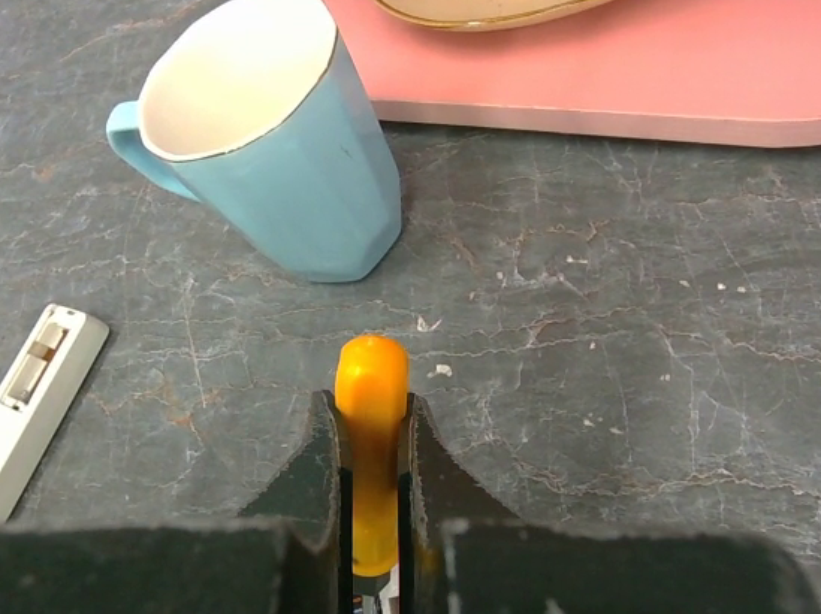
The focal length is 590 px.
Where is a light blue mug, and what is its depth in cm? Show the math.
Position in the image: (277, 69)
Endpoints: (178, 40), (397, 237)
Size in the image = √((397 - 178)² + (237 - 40)²) = 295 px
Physical size ≈ 12.2 cm
Depth = focal length · physical size / size in the image = 590 · 12.2 / 295 = 24.4 cm
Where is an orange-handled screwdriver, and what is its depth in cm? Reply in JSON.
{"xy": [374, 362], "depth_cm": 11.8}
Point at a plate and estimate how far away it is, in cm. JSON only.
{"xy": [467, 6], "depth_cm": 28.2}
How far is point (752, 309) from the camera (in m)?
0.225
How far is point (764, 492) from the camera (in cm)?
19.9
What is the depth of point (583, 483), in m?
0.220
